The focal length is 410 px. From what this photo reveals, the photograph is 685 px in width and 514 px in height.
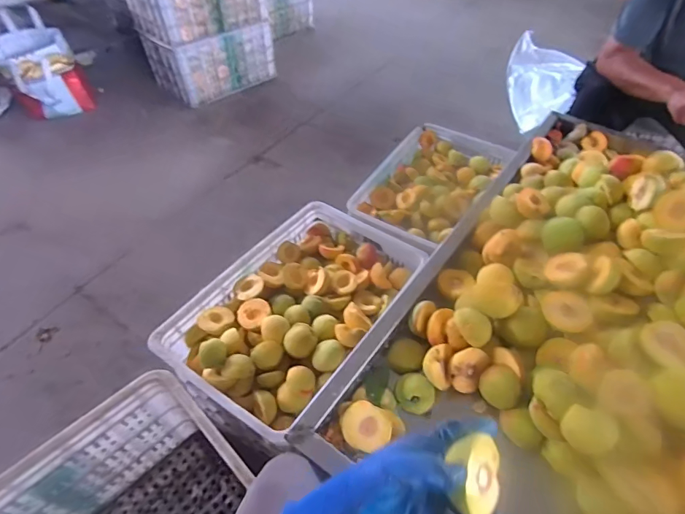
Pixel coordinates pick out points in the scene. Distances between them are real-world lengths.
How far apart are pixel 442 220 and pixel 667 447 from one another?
0.687 metres

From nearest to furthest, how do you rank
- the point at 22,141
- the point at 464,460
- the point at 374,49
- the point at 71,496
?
the point at 464,460
the point at 71,496
the point at 22,141
the point at 374,49

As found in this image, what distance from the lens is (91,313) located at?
117.4 cm

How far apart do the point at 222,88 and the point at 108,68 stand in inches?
23.97

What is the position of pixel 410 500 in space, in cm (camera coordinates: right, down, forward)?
(6.0, 21.1, 35.0)

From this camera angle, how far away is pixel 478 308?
59.8 cm

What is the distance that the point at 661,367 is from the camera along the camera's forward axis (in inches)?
19.92

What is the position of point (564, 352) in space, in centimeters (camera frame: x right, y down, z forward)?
(31.6, 13.5, 55.7)

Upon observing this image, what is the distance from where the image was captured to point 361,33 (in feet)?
8.045

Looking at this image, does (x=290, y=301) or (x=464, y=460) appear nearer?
(x=464, y=460)

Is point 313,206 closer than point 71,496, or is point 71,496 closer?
point 71,496

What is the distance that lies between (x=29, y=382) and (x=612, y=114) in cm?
167.9

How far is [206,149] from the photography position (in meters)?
1.663

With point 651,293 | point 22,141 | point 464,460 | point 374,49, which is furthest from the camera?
point 374,49

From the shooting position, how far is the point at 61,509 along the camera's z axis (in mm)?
784

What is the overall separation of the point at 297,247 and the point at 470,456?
0.754 meters

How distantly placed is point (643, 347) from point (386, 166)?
85.9cm

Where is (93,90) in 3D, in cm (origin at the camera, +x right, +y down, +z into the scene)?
(-113.0, -76.0, 197.2)

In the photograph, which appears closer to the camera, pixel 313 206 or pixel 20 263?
pixel 313 206

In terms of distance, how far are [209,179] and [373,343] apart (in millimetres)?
1191

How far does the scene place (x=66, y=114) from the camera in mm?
1820

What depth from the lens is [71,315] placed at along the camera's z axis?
1.148 meters

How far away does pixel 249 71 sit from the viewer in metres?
1.925
